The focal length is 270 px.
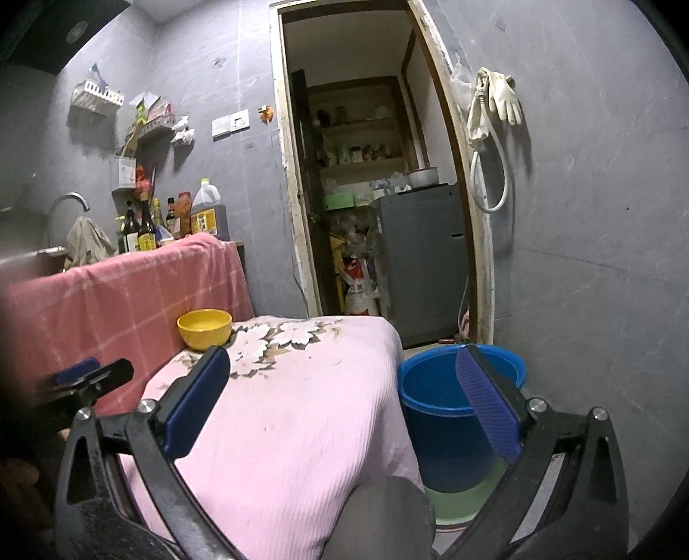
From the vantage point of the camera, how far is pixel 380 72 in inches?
74.22

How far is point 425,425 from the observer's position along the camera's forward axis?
1.267ft

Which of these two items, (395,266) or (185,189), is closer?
(185,189)

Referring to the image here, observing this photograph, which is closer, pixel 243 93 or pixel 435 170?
pixel 243 93

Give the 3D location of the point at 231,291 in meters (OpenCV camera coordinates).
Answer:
(-0.358, 0.061, 0.824)

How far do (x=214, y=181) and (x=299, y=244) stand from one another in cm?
45.8

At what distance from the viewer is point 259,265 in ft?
3.316

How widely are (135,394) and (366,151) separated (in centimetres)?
230.6

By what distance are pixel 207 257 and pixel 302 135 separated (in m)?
1.371

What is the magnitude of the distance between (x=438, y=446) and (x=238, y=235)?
0.965 meters

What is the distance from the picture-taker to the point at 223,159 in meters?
0.945

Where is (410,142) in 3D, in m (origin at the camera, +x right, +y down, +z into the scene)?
(0.611, -1.129, 2.024)

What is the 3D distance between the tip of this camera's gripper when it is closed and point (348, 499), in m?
0.216

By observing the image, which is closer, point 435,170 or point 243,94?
point 243,94

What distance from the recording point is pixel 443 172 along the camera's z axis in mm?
1629

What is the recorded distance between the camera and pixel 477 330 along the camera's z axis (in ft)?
3.435

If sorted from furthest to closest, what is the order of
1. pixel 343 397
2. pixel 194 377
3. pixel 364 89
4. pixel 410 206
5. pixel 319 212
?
pixel 364 89
pixel 319 212
pixel 410 206
pixel 343 397
pixel 194 377

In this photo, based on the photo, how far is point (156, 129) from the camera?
83.4cm

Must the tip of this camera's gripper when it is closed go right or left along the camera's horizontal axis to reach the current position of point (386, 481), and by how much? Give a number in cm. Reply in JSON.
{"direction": "right", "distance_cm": 5.2}

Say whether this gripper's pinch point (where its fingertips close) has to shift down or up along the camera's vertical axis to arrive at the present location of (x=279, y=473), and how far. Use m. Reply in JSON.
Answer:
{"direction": "down", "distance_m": 0.173}

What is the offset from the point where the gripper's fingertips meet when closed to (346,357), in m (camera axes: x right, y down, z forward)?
(0.010, 0.107, 0.306)

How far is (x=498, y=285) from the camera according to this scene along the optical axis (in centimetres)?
96.2

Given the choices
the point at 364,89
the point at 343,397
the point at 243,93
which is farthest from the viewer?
the point at 364,89

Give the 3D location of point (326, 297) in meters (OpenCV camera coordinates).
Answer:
(-0.096, 0.171, 1.888)

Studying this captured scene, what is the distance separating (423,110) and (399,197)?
39.77 inches

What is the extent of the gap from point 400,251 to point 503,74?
98.2 cm

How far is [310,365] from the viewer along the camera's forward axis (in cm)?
43.4
